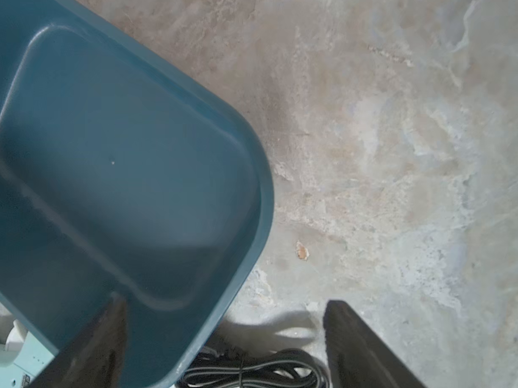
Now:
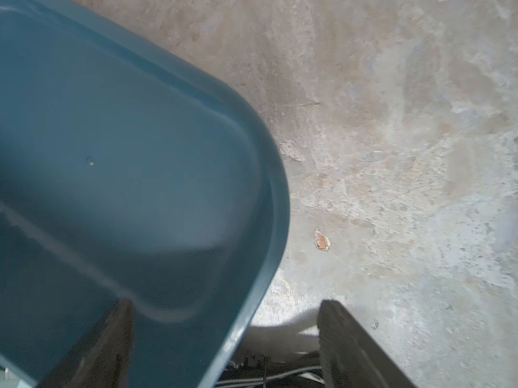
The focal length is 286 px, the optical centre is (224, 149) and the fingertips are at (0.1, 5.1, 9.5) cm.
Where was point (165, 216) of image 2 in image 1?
[170, 215]
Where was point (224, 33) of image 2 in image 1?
[237, 69]
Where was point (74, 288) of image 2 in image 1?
[81, 269]
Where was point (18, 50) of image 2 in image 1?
[65, 61]
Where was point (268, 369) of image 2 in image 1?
[245, 361]
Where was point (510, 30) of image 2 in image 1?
[461, 95]
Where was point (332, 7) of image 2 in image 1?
[324, 60]
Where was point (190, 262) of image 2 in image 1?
[187, 258]
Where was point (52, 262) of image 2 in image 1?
[65, 245]
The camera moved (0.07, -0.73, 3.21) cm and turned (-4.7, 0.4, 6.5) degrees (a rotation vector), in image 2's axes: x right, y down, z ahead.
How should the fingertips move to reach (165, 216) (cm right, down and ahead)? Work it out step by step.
Match in image 1: (170, 215)
Lens distortion: small
With the camera's turn undone = (170, 215) rotated by (4.7, -0.4, -6.5) degrees = (175, 196)
Disparity in y = 196 - 216 = -20 px
Pixels from centre = 196 - 149 = 47 px
Depth = (focal length · move down - pixels from centre · move ahead) / disparity = (286 · (-0.73) - 47 · 3.21) / (-20) = (-208.78 - 150.87) / (-20) = -359.65 / (-20) = 18.0 cm
Right of the camera ≈ -3.7 cm
Down from the camera ≈ 3.9 cm
Offset = (right, down, depth) - fingertips = (-3.7, 3.9, 18.0) - (0.1, 5.1, 9.5) = (-3.8, -1.2, 8.5) cm
Between the fingers? no
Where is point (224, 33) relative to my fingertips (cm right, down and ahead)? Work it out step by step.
Match in image 1: (237, 69)
Lens distortion: small
With the camera's turn undone = (237, 69) rotated by (4.7, -0.4, -6.5) degrees = (225, 42)
Disparity in y = 42 - 33 = 9 px, too small to triangulate
Depth ≈ 16.0 cm
Right of the camera ≈ 0.0 cm
Down from the camera ≈ -6.1 cm
Offset = (right, down, depth) - fingertips = (0.0, -6.1, 16.0) - (0.1, 5.1, 9.5) = (-0.1, -11.2, 6.5) cm
Between the fingers? no
